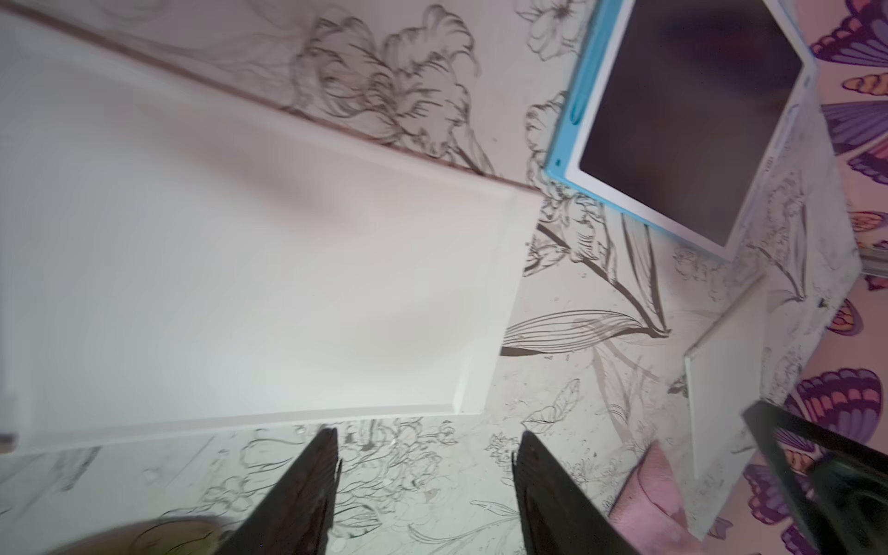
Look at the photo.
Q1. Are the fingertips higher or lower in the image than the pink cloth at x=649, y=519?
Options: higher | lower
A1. higher

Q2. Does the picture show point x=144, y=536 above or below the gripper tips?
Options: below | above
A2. below

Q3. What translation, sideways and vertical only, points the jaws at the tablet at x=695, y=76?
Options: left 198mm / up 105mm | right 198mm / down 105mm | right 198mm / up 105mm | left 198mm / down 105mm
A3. right 198mm / up 105mm

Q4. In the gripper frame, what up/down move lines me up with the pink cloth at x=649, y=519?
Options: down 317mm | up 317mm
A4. down 317mm

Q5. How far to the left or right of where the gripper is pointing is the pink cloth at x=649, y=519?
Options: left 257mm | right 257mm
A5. right 257mm

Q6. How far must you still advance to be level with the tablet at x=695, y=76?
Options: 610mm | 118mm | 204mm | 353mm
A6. 204mm

